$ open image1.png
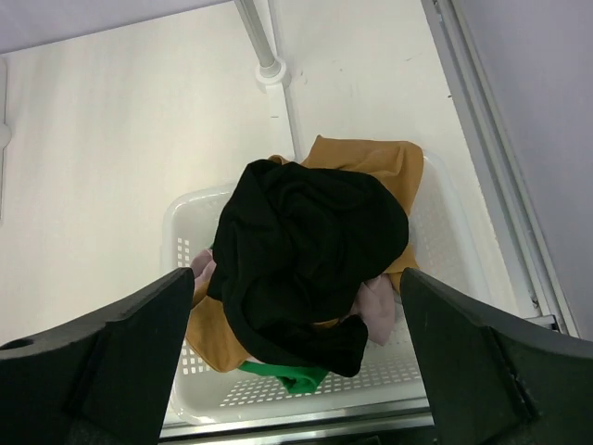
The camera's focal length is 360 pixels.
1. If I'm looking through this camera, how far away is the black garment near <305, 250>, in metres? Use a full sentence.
The camera depth at the black garment near <305, 250> is 0.343 m.
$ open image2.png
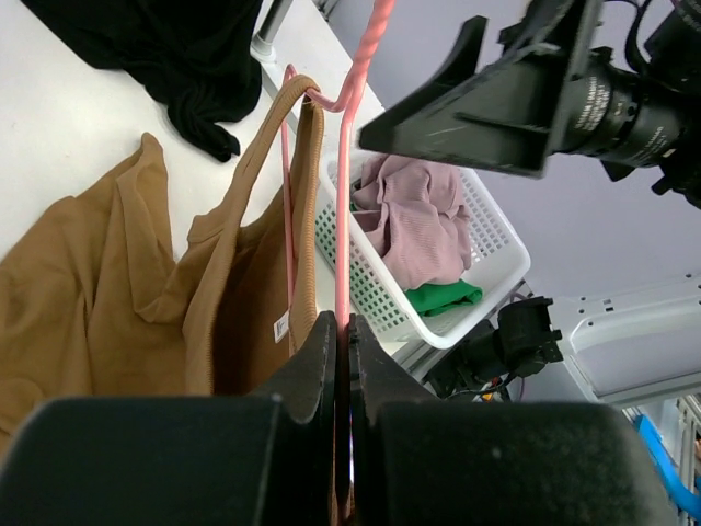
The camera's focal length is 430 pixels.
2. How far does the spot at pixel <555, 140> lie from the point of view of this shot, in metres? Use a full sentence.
The camera's distance to the spot at pixel <555, 140> comes out to 0.220 m.
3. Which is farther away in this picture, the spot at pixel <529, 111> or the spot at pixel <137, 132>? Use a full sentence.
Of the spot at pixel <529, 111> and the spot at pixel <137, 132>, the one farther from the camera is the spot at pixel <137, 132>.
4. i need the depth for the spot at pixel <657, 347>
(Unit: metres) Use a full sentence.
The camera depth at the spot at pixel <657, 347> is 0.755 m.
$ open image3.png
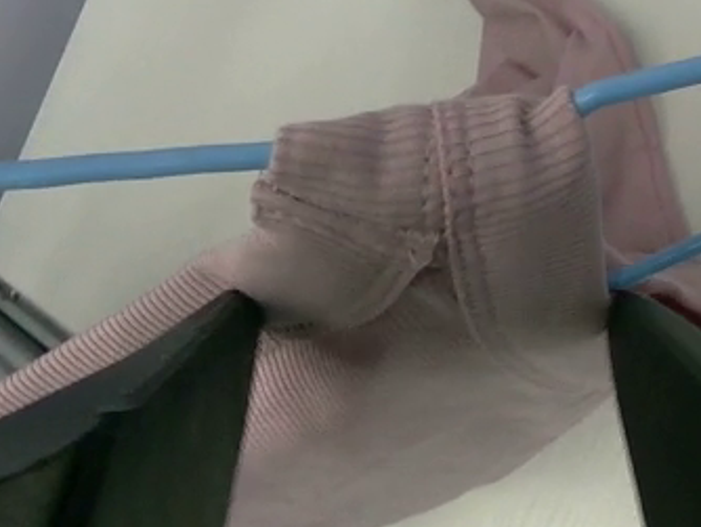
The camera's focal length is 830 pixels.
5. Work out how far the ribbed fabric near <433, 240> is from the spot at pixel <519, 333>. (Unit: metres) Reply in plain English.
Straight-line distance, the ribbed fabric near <433, 240> to the spot at pixel <519, 333>: 0.027 m.
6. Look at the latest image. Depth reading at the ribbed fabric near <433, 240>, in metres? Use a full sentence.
Along the camera's viewing axis, the ribbed fabric near <433, 240> is 0.136 m out.
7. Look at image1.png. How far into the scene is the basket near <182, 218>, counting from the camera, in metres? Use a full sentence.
Measured from the camera, the basket near <182, 218> is 0.454 m away.
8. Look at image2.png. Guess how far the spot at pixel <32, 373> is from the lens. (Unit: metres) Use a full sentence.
The spot at pixel <32, 373> sits 0.315 m from the camera.
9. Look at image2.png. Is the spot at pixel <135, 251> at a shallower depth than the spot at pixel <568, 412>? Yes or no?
No
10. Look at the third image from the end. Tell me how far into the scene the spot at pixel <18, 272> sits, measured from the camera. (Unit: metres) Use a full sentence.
Looking through the camera, the spot at pixel <18, 272> is about 0.577 m away.
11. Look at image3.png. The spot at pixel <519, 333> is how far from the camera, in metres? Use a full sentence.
As far as I can tell, the spot at pixel <519, 333> is 0.149 m from the camera.
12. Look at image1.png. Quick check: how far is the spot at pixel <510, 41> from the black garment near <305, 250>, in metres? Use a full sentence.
From the spot at pixel <510, 41> to the black garment near <305, 250> it is 0.466 m.
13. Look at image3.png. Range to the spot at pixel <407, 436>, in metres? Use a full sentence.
The camera's distance to the spot at pixel <407, 436> comes out to 0.182 m.
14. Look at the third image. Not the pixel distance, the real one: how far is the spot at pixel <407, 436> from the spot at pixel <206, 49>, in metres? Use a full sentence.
From the spot at pixel <407, 436> to the spot at pixel <206, 49> it is 0.454 m.
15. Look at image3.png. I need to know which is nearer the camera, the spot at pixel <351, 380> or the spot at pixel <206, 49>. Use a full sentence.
Looking at the spot at pixel <351, 380> and the spot at pixel <206, 49>, what sits nearer the lens is the spot at pixel <351, 380>.
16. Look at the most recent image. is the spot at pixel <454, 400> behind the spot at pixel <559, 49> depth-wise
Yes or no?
No
